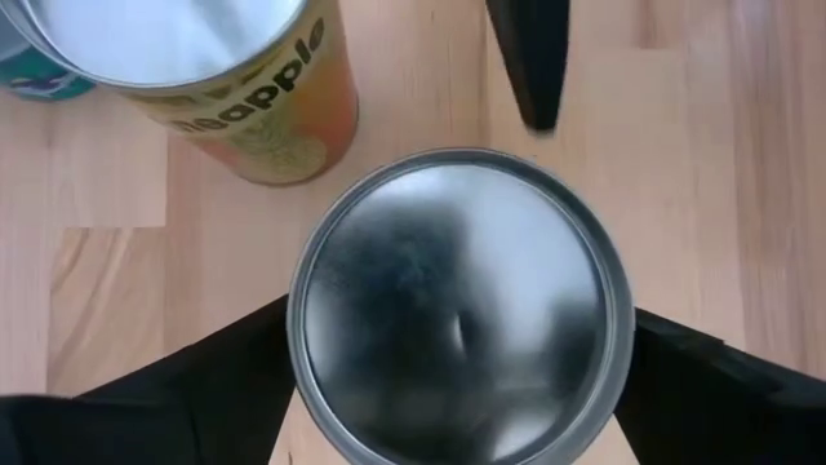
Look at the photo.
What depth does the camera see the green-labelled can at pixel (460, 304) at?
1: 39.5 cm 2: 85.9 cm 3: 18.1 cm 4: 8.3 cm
4

